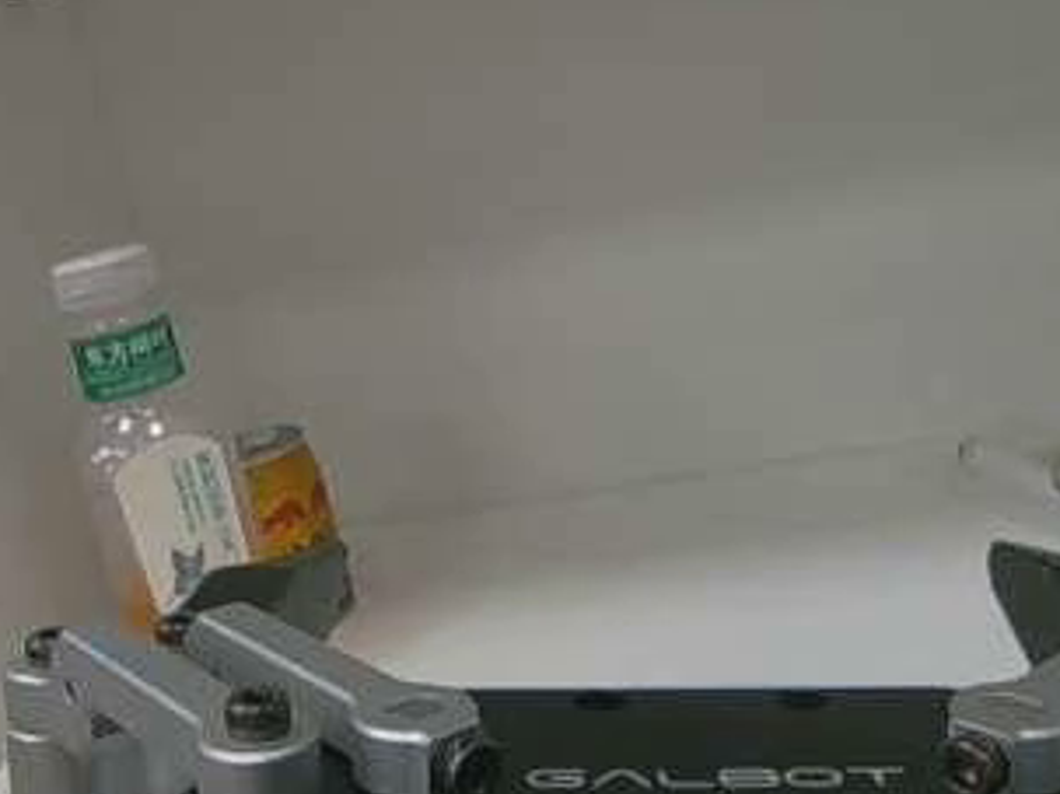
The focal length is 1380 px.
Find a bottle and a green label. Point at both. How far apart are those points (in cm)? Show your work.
Bottle: at (162, 487), depth ≈ 53.5 cm
Green label: at (141, 358), depth ≈ 54.1 cm
Difference across the image ≈ 5.1 cm
Depth difference = 54.1 - 53.5 = 0.6 cm
Distance = √(difference across the image² + depth difference²) = √(5.1² + 0.6²) = 5.1 cm
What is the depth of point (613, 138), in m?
0.69
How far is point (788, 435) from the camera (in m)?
0.71
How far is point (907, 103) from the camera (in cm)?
66.4
